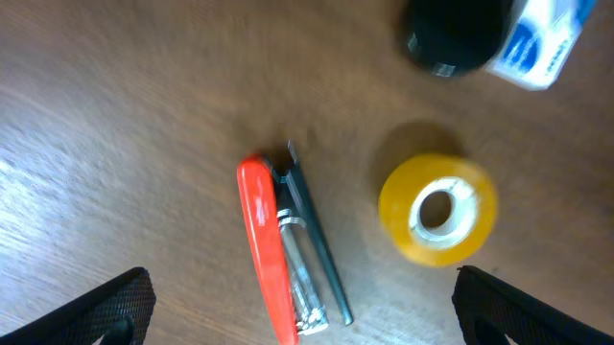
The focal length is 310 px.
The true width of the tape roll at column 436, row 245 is 0.057 metres.
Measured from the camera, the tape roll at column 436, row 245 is 0.156 metres away.
